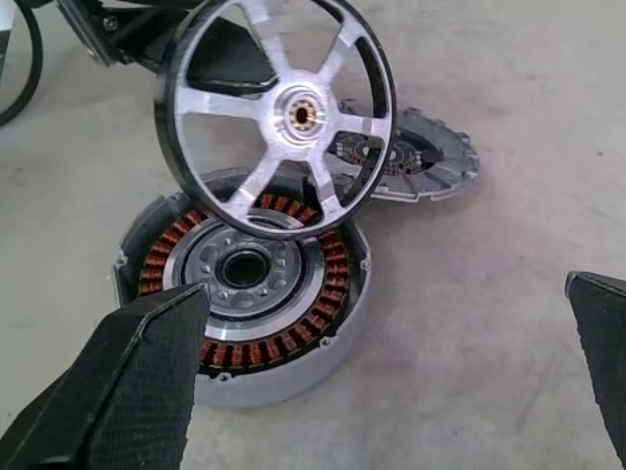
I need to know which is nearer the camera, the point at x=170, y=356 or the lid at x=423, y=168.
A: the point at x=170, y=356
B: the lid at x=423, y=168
A
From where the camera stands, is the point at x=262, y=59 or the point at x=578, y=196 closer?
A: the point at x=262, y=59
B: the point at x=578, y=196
A
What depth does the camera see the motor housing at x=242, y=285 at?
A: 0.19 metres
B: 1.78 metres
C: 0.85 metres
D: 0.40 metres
A
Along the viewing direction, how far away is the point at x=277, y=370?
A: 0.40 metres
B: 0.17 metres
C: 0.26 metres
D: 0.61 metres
B
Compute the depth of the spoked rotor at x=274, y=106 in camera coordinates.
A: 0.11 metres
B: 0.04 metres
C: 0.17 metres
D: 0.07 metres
C
